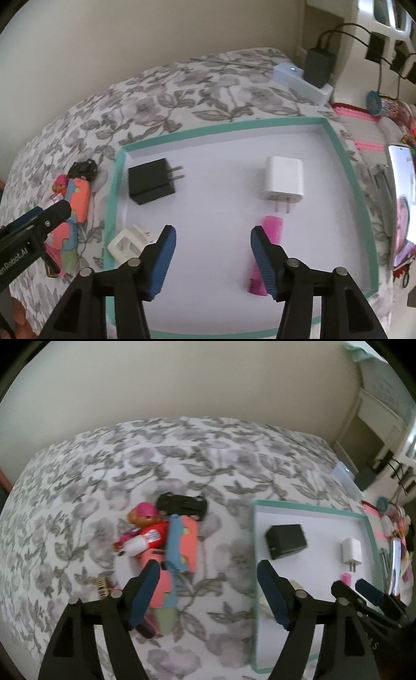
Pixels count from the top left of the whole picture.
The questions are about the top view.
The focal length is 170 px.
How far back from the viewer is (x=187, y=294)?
0.472 feet

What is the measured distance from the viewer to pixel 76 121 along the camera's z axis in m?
0.374

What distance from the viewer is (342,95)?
0.243m

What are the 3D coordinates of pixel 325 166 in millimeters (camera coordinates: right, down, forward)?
(152, -6, 188)

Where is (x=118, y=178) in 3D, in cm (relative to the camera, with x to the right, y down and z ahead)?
(-11.9, 1.0, 20.9)

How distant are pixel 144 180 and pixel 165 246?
4.51 inches

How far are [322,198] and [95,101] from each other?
56.3 centimetres

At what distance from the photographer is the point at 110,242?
156 mm

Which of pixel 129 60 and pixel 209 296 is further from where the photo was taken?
pixel 129 60

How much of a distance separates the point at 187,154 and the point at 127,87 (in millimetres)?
315

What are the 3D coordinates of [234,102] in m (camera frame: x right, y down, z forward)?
(0.043, -0.112, 0.274)

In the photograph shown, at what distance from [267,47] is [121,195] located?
1.667ft

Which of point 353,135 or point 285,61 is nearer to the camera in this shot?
point 353,135

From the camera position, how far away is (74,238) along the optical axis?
19.3cm

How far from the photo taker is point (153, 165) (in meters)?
0.197

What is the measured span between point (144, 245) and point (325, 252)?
0.629ft

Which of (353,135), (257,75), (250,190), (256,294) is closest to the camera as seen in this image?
(256,294)

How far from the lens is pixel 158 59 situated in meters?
0.424

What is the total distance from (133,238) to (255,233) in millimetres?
128

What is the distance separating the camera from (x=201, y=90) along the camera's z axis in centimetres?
29.4

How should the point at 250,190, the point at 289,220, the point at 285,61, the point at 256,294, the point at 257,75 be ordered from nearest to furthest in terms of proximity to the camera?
the point at 256,294 < the point at 289,220 < the point at 250,190 < the point at 257,75 < the point at 285,61

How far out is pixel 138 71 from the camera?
44.1cm

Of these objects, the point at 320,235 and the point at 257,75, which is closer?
the point at 320,235
